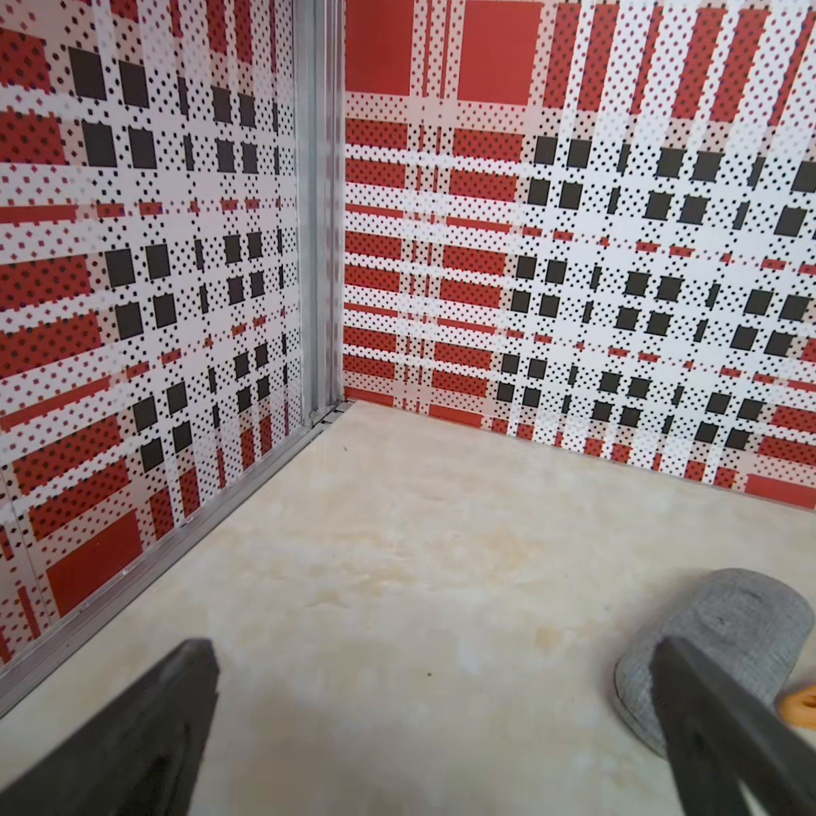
the orange clip left or right of hand = right
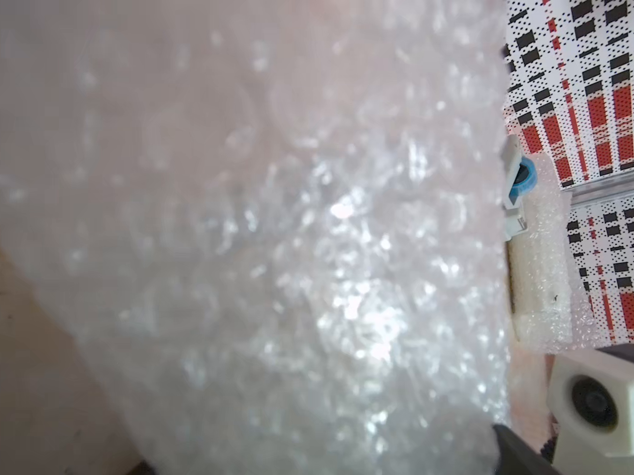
the bubble wrap at (555,322) left or right of hand = right
